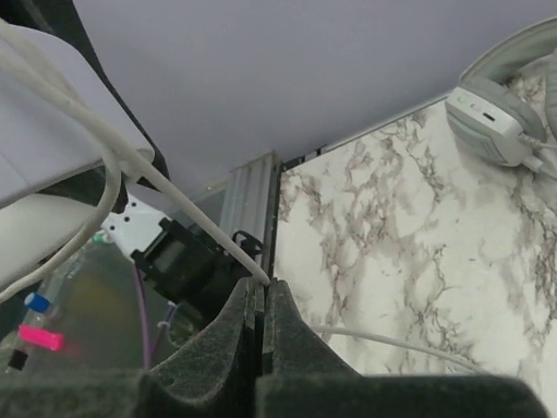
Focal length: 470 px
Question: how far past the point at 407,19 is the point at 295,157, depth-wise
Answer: About 17.1 cm.

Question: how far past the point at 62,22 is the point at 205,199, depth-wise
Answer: About 66.9 cm.

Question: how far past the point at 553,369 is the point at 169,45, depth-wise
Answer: About 32.7 cm.

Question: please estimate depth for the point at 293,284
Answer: About 58.4 cm.

